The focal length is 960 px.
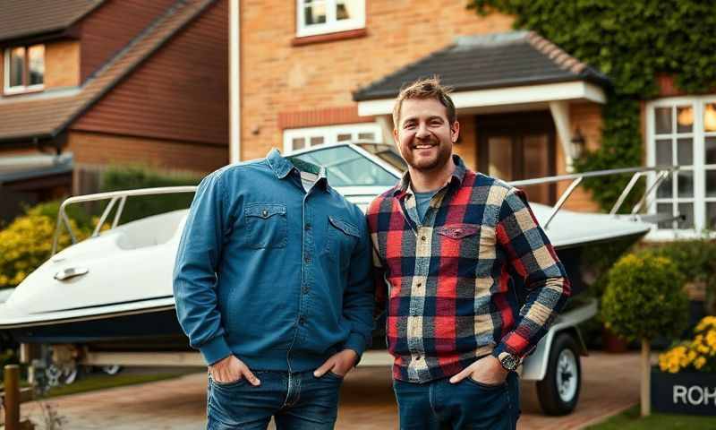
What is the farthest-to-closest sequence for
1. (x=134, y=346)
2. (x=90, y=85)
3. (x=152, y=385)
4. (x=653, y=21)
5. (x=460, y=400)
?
(x=90, y=85) → (x=653, y=21) → (x=152, y=385) → (x=134, y=346) → (x=460, y=400)

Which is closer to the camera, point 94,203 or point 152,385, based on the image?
point 152,385

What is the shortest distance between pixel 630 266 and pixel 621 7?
17.1 feet

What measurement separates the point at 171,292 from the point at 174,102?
46.1ft

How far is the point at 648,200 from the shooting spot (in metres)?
11.4

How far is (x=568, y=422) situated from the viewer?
7.02m

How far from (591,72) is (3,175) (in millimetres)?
11462

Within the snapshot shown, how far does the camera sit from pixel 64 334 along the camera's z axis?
7.10 m

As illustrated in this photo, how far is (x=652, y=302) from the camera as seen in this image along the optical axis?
7109 mm

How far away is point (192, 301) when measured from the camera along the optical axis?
3.04m

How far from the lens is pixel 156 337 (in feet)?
22.9

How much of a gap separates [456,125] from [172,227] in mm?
5023

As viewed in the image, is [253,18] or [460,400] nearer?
[460,400]

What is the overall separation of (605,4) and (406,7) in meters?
2.99

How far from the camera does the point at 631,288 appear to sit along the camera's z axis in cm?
719

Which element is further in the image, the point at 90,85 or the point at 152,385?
the point at 90,85

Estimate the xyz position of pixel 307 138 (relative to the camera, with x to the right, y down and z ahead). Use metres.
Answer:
(-0.75, -1.14, 14.25)

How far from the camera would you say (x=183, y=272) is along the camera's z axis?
309 centimetres

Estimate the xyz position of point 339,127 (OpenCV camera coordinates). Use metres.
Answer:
(-0.27, -1.26, 13.87)

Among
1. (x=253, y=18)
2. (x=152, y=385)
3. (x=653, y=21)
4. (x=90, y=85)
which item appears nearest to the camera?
(x=152, y=385)

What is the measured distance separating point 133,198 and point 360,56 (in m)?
4.47

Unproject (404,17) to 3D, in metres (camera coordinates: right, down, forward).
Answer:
(0.66, -2.78, 13.47)

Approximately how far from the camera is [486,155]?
41.6ft
